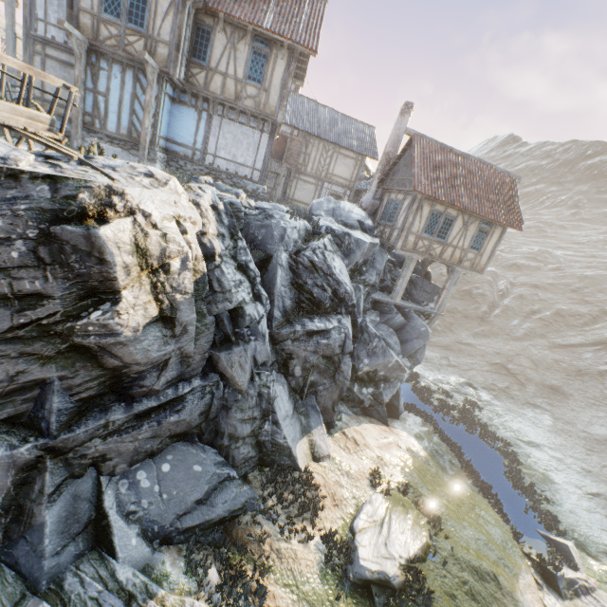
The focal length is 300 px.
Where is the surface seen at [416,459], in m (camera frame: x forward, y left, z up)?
(14.42, -5.39, -7.41)

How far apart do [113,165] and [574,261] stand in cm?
6301

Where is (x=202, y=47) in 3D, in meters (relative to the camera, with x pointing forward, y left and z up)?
(13.23, 4.40, 11.14)

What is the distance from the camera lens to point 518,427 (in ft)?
70.7

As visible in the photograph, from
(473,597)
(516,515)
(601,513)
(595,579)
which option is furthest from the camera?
(601,513)

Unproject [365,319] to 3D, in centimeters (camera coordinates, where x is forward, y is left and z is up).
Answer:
(1761, -360, -91)

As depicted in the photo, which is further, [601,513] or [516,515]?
[601,513]

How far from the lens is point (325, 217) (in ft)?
51.6

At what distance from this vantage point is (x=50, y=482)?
18.6 feet

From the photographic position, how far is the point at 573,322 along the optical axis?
3388cm

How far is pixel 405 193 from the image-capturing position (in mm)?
16859

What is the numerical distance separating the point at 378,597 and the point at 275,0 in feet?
73.4

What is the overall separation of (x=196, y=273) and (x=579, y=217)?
97.0 m

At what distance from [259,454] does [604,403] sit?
95.7 ft

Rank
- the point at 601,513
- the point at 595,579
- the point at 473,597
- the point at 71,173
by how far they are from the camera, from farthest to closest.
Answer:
the point at 601,513, the point at 595,579, the point at 473,597, the point at 71,173

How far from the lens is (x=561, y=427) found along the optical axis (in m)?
22.1

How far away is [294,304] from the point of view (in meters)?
11.7

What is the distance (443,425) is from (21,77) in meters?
48.7

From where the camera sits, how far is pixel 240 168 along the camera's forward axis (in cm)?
1564

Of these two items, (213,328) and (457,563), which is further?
(457,563)

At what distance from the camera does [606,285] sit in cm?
3959

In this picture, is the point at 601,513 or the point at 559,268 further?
the point at 559,268

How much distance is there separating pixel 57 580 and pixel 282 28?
19.1 m
